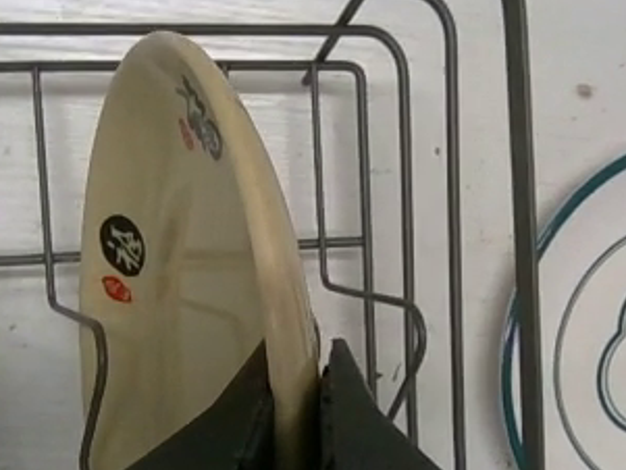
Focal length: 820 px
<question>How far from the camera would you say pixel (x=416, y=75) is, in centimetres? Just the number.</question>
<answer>30.9</answer>
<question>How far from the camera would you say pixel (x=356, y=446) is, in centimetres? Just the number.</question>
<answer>9.4</answer>
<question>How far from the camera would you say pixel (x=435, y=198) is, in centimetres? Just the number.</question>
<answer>31.1</answer>
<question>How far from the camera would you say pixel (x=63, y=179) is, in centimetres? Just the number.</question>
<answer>28.6</answer>
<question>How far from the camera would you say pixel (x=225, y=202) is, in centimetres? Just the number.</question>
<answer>18.0</answer>
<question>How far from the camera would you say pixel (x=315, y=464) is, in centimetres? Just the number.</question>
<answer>11.9</answer>
